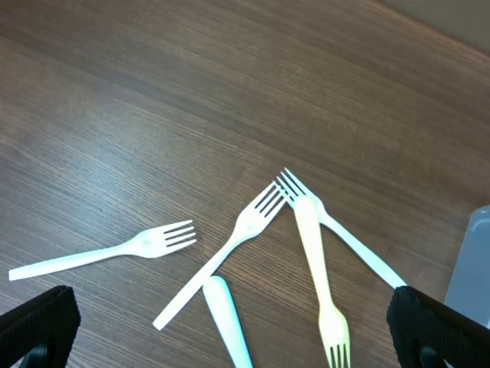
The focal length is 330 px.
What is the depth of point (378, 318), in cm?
31.2
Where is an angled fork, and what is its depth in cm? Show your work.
Pixel: (155, 243)
Opposite edges: (9, 279), (194, 232)
Apparent span = sqrt((194 - 9)^2 + (279 - 232)^2) = 191 px
Real span ≈ 16.8 cm
Depth = focal length * real span / apparent span = 330 * 16.8 / 191 = 29.0 cm
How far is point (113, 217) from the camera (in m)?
0.315
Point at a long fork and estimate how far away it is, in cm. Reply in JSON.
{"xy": [259, 213], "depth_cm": 32.7}
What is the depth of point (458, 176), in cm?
36.3
